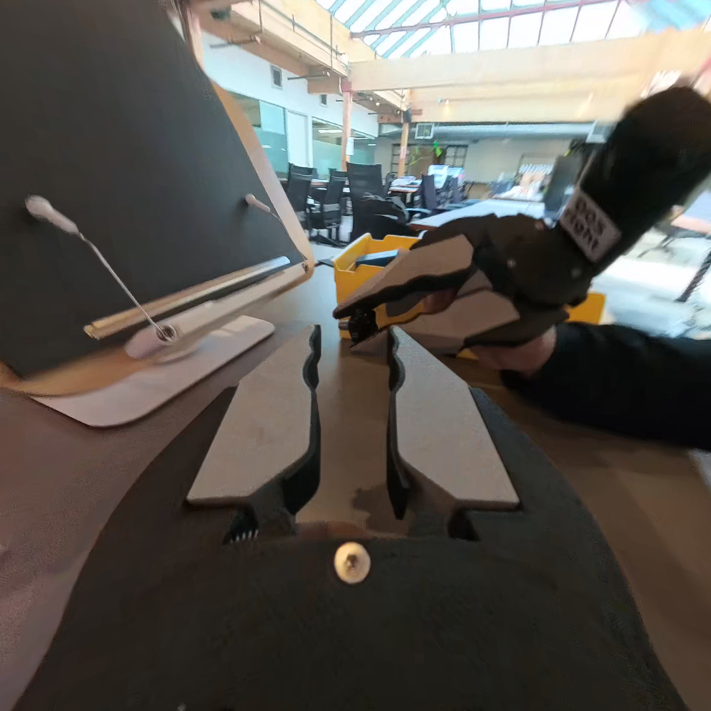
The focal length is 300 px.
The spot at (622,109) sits 496 centimeters from the camera.
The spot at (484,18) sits 480 centimeters from the camera.
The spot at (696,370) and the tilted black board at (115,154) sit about 48 centimeters from each other.
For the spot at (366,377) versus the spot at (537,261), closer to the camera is the spot at (537,261).
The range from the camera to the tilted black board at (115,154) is 21 centimeters.
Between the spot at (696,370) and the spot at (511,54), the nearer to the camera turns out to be the spot at (696,370).
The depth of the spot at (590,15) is 452 centimeters.
